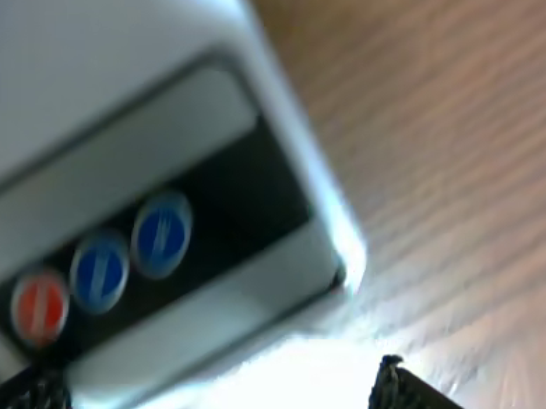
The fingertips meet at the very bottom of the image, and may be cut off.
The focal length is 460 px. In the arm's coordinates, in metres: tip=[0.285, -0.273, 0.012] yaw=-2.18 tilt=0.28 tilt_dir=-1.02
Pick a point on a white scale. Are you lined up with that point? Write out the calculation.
White scale: pixel (3, 108)
Spot straight below the gripper: (215, 379)
Gap right in the image ≈ -0.037 m
Gap up in the image ≈ 0.057 m
Image right, in the arm's axes = (cos(yaw), sin(yaw)) = (cos(-2.18), sin(-2.18)) = (-0.572, -0.820)
Image up, in the arm's axes = (-sin(yaw), cos(yaw)) = (0.820, -0.572)
Move = gap right × image right + gap up × image up = -0.037 × (-0.572, -0.820) + 0.057 × (0.820, -0.572) = (0.068, -0.002) m
Goal = tip + move = (0.285, -0.273) + (0.068, -0.002) = (0.353, -0.275) m
Distance to move = √(0.068² + (-0.002)²) = 0.068 m
Lined up (within 0.02 m)? 0.068 ≥ 0.02, so no
